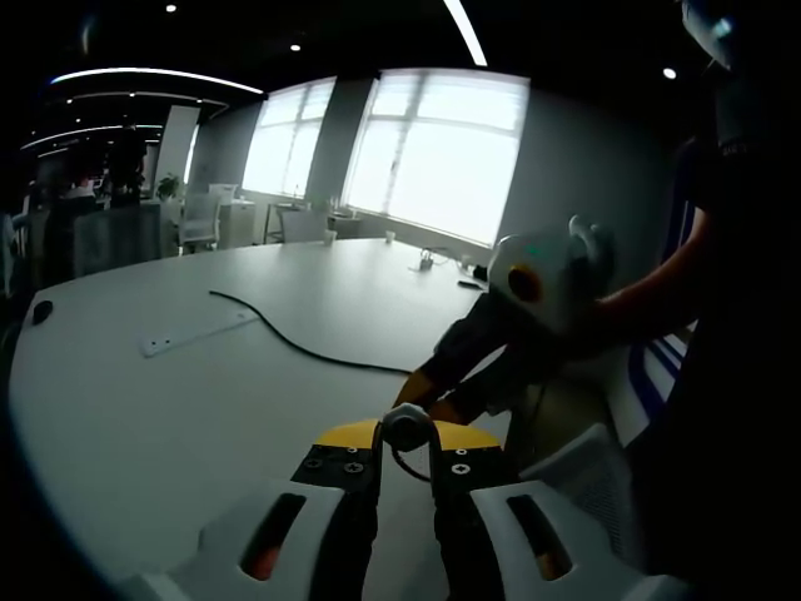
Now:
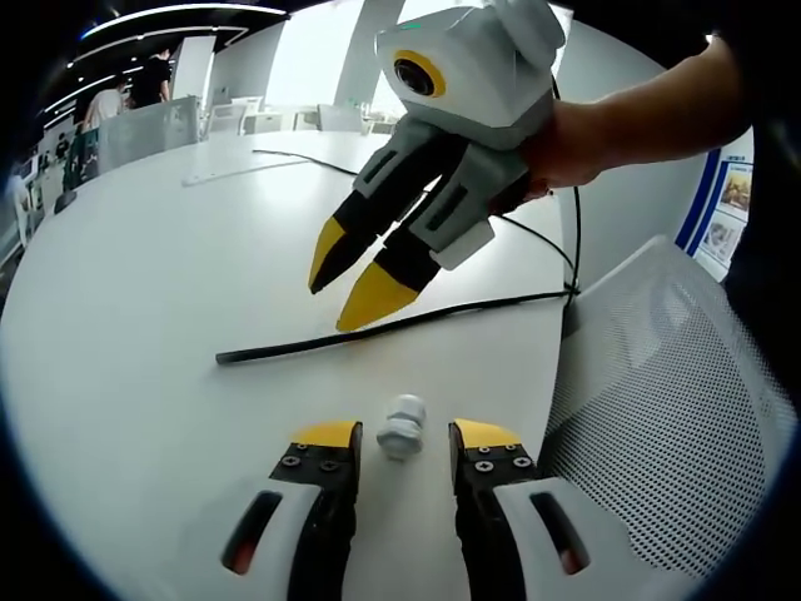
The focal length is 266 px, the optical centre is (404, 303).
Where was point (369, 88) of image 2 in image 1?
[338, 180]
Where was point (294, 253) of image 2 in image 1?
[240, 484]
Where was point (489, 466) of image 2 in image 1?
on the gripper
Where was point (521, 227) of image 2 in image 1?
hidden
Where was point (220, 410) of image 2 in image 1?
out of view
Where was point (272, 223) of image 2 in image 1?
[219, 441]
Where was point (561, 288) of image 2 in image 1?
hidden
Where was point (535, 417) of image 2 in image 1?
out of view
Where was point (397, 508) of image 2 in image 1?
out of view
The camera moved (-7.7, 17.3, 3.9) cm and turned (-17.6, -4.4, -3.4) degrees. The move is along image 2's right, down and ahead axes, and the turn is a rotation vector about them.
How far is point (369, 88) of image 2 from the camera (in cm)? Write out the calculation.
Same point in image 1: (338, 180)
Lens distortion: too large to triangulate
Estimated depth ≈ 243.2 cm
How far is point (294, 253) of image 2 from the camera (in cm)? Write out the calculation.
Same point in image 1: (240, 484)
Lens distortion: too large to triangulate
Estimated depth ≈ 23.7 cm
